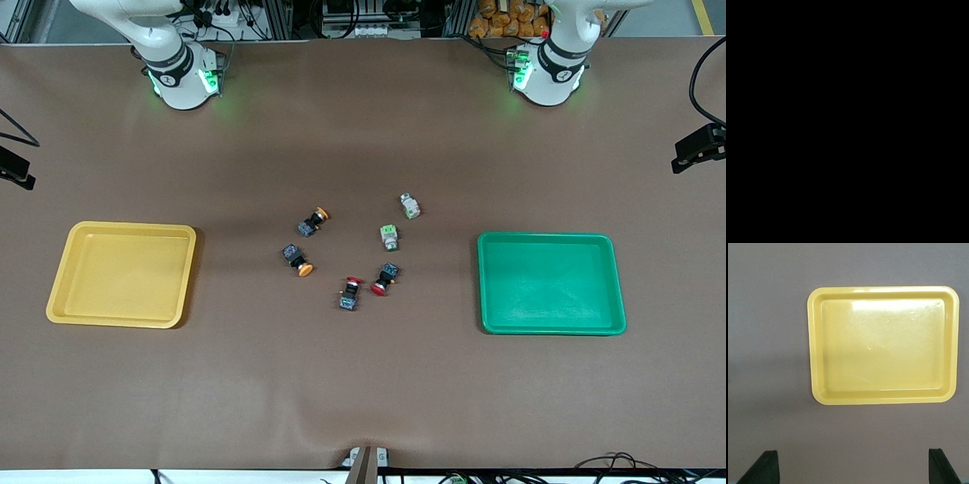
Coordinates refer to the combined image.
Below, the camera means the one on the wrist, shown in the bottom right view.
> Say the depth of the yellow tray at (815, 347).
Depth: 57.0 centimeters.
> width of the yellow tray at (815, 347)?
My estimate is 33.3 centimeters.
